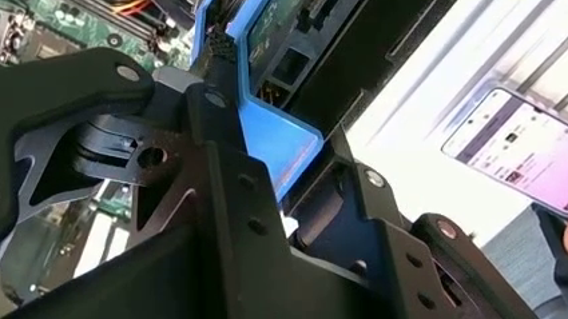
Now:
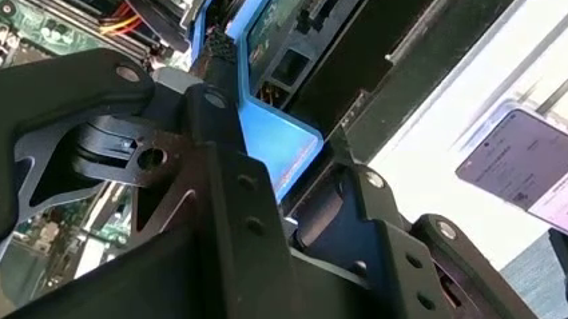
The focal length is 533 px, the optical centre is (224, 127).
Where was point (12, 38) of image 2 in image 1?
[28, 20]
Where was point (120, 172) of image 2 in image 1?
on the gripper
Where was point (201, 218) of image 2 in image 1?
on the gripper
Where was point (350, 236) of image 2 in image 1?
on the gripper
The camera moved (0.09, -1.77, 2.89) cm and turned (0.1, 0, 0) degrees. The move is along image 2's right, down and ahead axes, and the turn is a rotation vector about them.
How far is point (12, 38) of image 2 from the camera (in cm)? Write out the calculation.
Same point in image 1: (28, 20)
Lens distortion: small
Corrected for the turn = (28, 20) rotated by (-0.1, 0, 0) degrees = (28, 21)
Disparity in y = 21 - 38 = -17 px
Pixels from centre = 21 - 127 = -106 px
Depth = (focal length * move down - pixels from centre * move ahead) / disparity = (533 * (-1.77) - (-106) * 2.89) / (-17) = (-943.41 - (-306.34)) / (-17) = -637.07 / (-17) = 37.5 cm
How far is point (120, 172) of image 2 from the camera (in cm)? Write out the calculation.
Same point in image 1: it moves with the camera, so can't triangulate
Depth by eye: about 11.1 cm
